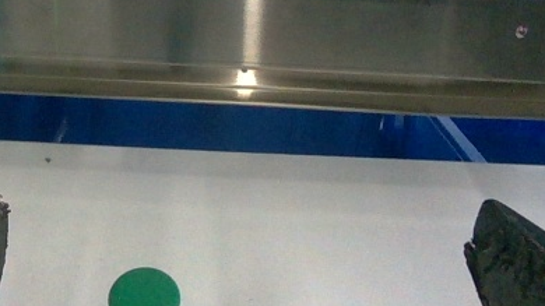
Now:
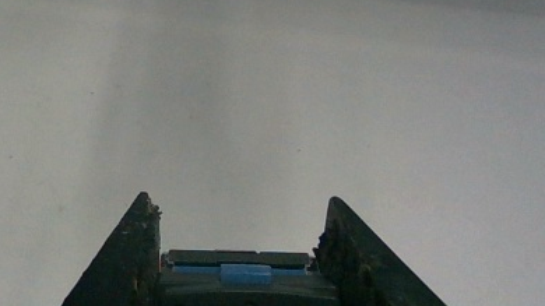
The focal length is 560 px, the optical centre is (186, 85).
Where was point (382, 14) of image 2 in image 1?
[304, 192]
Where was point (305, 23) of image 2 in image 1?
[245, 201]
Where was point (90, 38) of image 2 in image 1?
[73, 222]
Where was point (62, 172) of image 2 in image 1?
out of view
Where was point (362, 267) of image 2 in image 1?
on the gripper
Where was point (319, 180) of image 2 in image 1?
out of view
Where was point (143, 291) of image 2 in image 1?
on the gripper
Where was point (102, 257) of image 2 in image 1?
on the gripper
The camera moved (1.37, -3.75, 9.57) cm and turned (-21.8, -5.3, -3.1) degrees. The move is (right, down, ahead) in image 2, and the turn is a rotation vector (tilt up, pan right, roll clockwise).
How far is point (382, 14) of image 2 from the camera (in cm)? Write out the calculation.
Same point in image 1: (304, 192)
Lens distortion: small
Without the rotation = (304, 192) rotated by (21.8, 5.3, 3.1) degrees = (359, -16)
Disparity in y = -16 - 14 = -30 px
Pixels from centre = -16 - 85 = -101 px
Depth = (focal length × move down - pixels from centre × move ahead) / disparity = (560 × (-3.75) - (-101) × 9.57) / (-30) = (-2100 - (-966.57)) / (-30) = -1133.43 / (-30) = 37.8 cm
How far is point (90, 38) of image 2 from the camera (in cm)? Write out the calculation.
Same point in image 1: (73, 222)
Lens distortion: small
Without the rotation = (73, 222) rotated by (21.8, 5.3, 3.1) degrees = (127, 1)
Disparity in x = 127 - 90 = 37 px
Pixels from centre = 127 - 186 = -59 px
Depth = (focal length × move right - pixels from centre × move ahead) / disparity = (560 × 1.37 - (-59) × 9.57) / 37 = (767.2 - (-564.63)) / 37 = 1331.83 / 37 = 36.0 cm
